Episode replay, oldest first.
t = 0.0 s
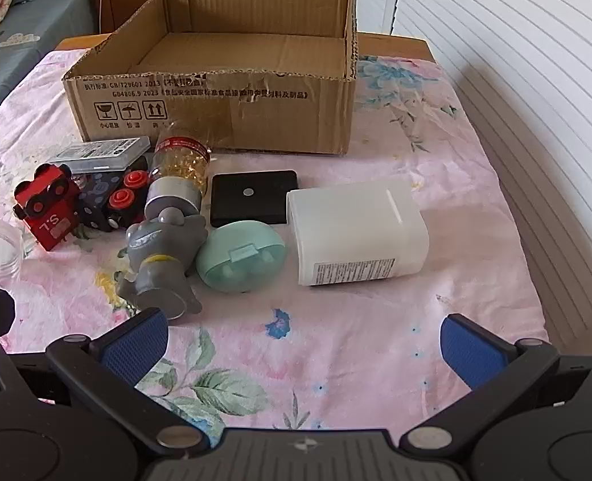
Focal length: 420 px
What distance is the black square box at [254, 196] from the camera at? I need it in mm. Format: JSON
{"value_mm": 318}
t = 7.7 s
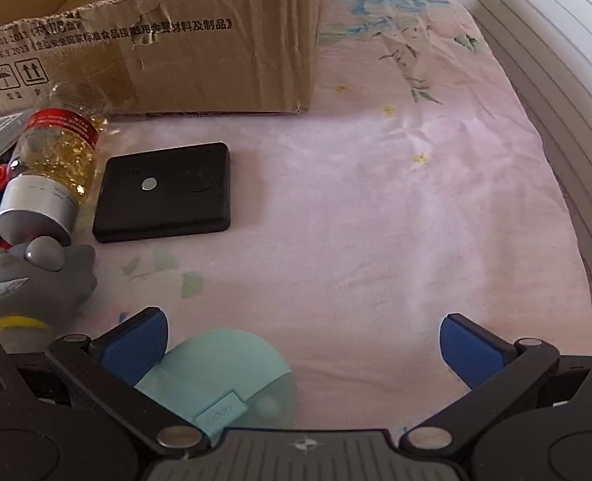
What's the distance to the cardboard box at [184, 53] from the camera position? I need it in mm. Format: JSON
{"value_mm": 192}
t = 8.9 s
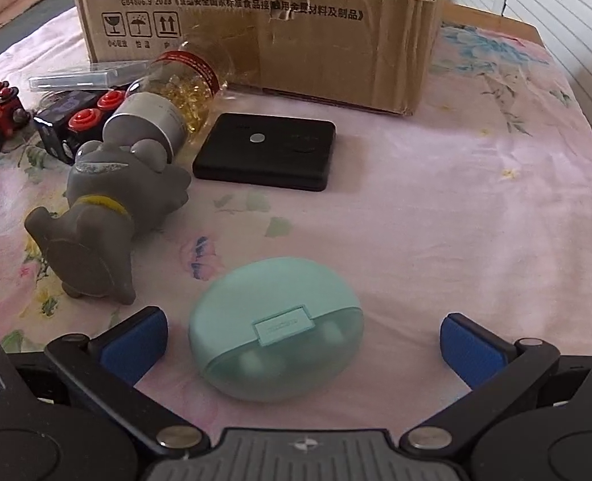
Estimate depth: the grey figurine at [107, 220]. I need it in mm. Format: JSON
{"value_mm": 145}
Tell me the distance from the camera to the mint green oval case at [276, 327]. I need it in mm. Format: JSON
{"value_mm": 130}
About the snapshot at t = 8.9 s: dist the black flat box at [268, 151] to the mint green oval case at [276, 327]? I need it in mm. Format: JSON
{"value_mm": 107}
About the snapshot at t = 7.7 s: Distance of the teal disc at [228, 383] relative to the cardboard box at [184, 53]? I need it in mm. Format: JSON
{"value_mm": 155}
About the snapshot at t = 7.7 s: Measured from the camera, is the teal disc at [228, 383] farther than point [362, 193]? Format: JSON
{"value": false}
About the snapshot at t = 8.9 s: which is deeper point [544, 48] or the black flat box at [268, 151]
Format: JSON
{"value": "point [544, 48]"}
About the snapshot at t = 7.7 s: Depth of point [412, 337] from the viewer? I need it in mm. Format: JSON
{"value_mm": 162}
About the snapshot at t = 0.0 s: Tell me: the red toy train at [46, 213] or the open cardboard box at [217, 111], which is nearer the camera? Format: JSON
{"value": "red toy train"}
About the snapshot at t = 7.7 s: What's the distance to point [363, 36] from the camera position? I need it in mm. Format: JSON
{"value_mm": 275}
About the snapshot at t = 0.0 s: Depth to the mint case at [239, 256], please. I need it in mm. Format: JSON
{"value_mm": 266}
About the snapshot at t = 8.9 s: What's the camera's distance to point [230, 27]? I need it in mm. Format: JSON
{"value_mm": 229}
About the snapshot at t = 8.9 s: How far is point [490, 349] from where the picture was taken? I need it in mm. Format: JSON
{"value_mm": 99}
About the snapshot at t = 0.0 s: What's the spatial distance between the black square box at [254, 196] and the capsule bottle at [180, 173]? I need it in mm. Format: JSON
{"value_mm": 60}
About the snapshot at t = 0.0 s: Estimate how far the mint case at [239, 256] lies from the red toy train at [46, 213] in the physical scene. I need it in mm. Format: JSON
{"value_mm": 151}
